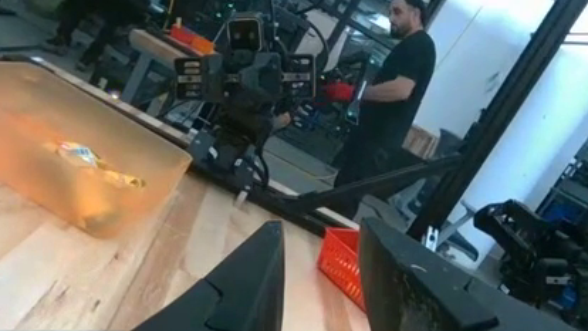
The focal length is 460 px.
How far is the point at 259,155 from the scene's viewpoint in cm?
79.7

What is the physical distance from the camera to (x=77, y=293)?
14.24 inches

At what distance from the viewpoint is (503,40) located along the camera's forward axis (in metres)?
4.636

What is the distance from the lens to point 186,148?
757mm

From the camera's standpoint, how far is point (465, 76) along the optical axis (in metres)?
4.759

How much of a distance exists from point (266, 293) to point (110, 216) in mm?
414

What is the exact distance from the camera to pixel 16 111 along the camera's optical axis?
587 mm

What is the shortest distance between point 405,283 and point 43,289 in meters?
0.351

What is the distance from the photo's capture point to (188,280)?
17.92 inches

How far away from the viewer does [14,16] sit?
4330 millimetres

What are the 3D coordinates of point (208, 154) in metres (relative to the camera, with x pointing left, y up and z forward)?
(0.142, 0.019, 0.755)

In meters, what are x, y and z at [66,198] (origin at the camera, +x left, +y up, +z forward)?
(0.219, -0.031, 0.436)

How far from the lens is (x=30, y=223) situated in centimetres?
40.9

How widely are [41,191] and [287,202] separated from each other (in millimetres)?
412

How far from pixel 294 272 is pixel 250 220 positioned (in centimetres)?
11.5

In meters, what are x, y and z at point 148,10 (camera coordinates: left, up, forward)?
(1.310, 1.391, 4.071)

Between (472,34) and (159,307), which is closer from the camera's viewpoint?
(159,307)

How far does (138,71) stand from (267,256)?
6.973 ft

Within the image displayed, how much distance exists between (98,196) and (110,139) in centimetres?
19.8

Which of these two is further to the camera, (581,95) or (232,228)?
(581,95)

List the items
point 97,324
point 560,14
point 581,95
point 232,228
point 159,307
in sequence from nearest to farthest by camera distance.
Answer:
1. point 97,324
2. point 159,307
3. point 232,228
4. point 560,14
5. point 581,95

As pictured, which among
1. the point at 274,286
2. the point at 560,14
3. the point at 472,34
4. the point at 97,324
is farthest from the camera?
the point at 472,34

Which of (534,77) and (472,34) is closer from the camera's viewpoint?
(534,77)
